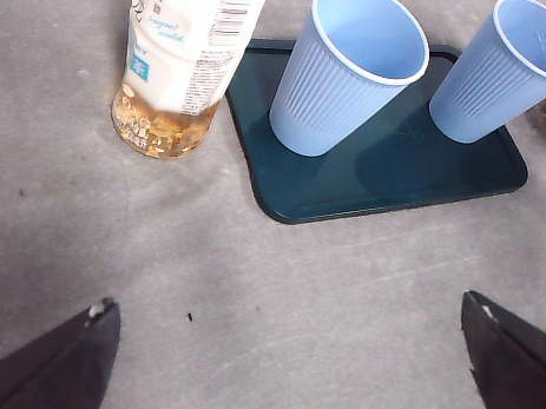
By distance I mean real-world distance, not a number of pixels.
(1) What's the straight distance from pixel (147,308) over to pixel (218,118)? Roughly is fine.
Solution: 149 mm
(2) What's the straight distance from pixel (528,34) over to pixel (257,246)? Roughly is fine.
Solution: 288 mm
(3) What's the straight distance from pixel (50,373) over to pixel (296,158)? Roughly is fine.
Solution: 312 mm
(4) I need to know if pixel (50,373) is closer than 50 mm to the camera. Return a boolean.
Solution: false
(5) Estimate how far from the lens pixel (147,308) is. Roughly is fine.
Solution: 316 mm
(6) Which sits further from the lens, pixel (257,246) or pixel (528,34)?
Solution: pixel (528,34)
